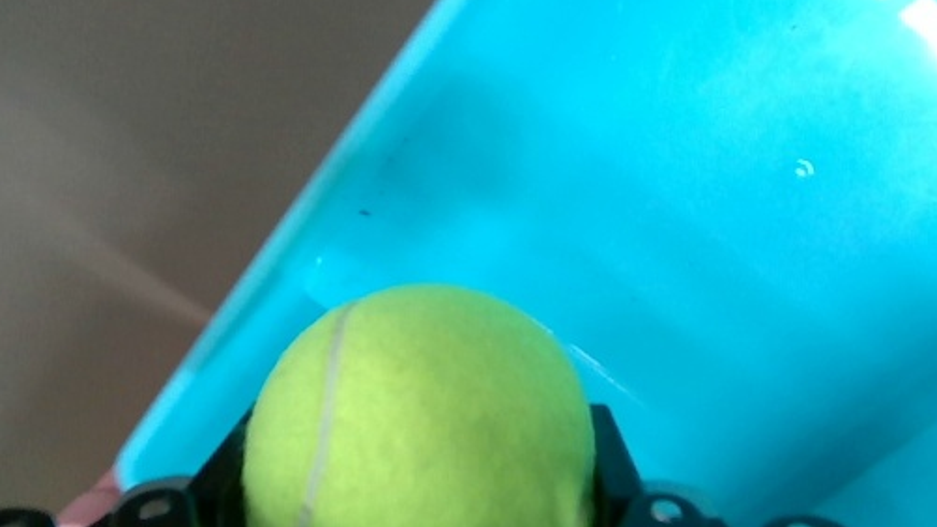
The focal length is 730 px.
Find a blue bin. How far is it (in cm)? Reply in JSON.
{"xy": [726, 113], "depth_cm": 19.2}
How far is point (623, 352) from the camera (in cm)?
22.6
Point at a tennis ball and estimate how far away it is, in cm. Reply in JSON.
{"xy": [418, 470], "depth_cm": 11.6}
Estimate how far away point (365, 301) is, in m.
0.14
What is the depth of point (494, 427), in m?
0.12
